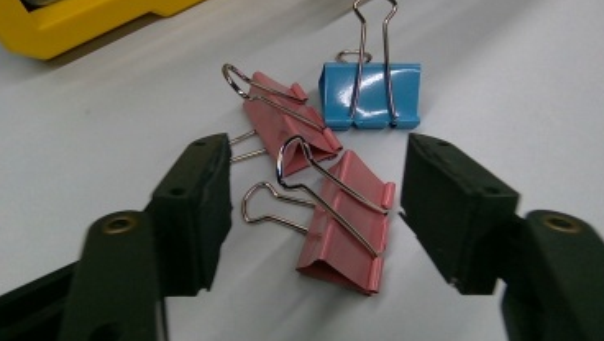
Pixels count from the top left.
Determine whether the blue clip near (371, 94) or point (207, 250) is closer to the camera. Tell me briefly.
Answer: That's point (207, 250).
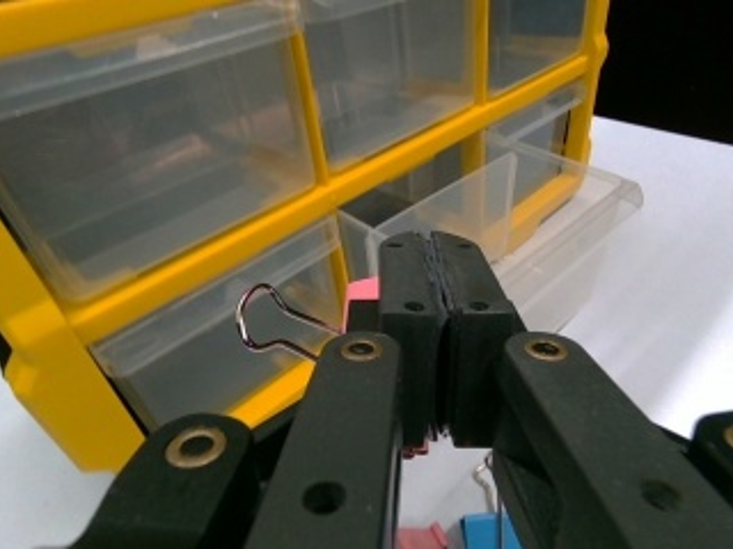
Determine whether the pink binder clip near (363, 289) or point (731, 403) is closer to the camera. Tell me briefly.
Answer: That's the pink binder clip near (363, 289).
